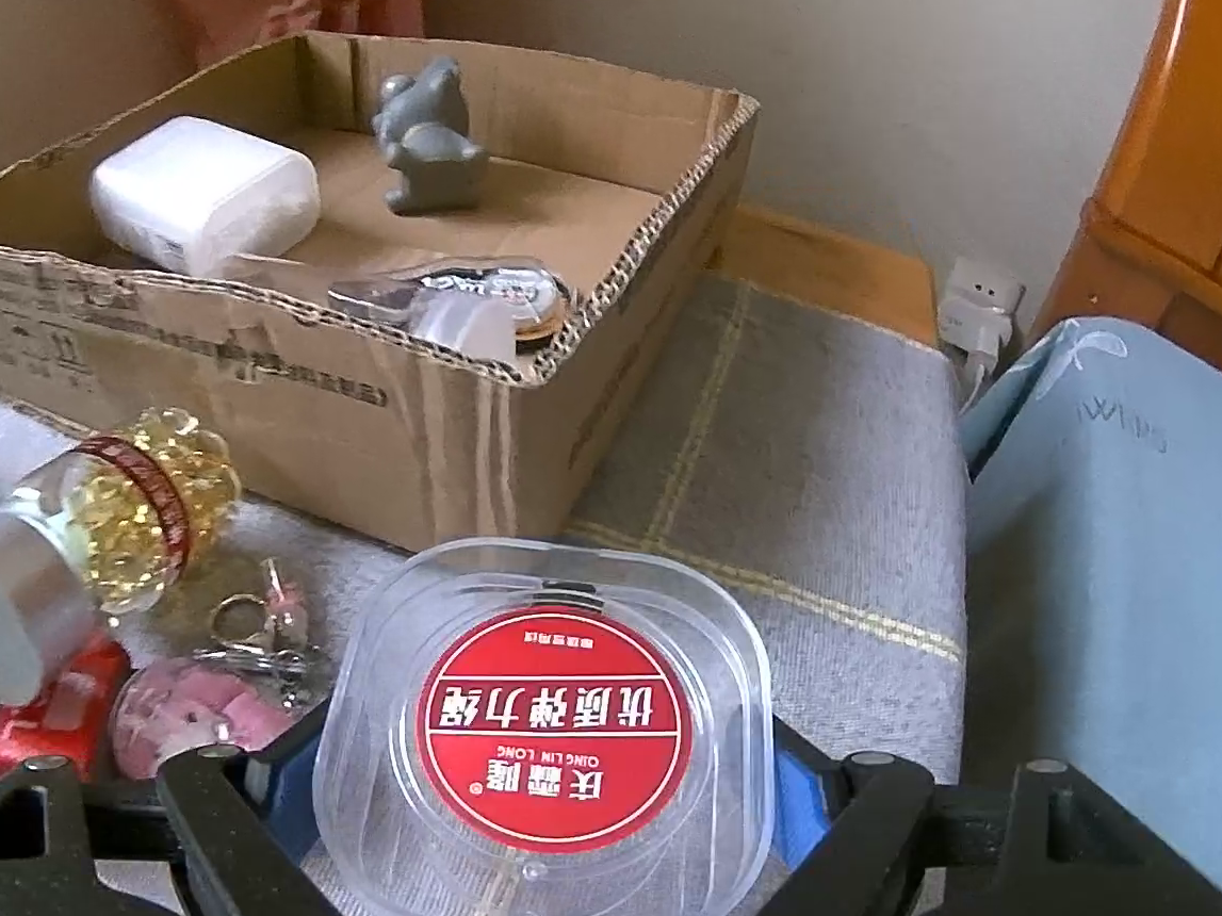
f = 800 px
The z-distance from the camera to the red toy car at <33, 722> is 15 cm.
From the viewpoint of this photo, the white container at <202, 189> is 26 cm away.
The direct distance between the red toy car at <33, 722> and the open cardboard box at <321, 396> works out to 11 cm.
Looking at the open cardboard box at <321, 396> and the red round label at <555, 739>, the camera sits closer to the red round label.
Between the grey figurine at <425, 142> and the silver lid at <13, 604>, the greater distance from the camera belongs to the grey figurine.
